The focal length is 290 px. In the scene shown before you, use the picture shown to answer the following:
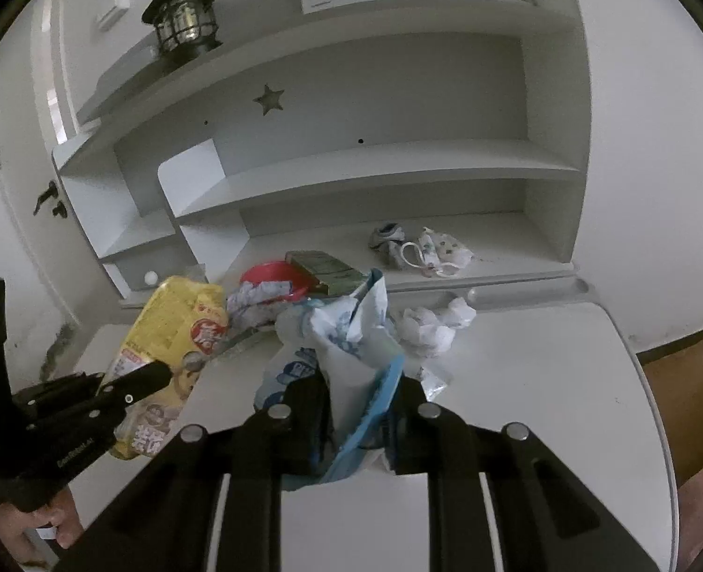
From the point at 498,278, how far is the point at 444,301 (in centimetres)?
7.0

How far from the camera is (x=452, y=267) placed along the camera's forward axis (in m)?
0.309

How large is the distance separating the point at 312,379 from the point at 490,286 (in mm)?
252

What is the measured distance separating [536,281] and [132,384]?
37.1 cm

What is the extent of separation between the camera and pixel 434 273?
0.308m

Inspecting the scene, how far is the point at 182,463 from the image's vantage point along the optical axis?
53 mm

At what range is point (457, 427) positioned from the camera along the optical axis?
6.8 cm

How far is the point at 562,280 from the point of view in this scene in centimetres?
26.4

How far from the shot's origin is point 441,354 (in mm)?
241

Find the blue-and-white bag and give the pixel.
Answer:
[353, 326]

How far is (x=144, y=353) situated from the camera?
0.488 ft

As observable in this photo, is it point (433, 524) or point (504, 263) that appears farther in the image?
point (504, 263)

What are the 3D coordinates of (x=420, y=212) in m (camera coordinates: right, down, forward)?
(0.111, -0.119, 0.448)

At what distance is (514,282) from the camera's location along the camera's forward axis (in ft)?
0.921

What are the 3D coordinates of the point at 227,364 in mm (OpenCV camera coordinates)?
(-135, 85, 286)

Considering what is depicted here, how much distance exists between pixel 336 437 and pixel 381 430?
0.014 meters

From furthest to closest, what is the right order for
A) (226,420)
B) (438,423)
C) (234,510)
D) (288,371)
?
(226,420), (288,371), (438,423), (234,510)

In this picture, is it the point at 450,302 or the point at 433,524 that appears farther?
the point at 450,302
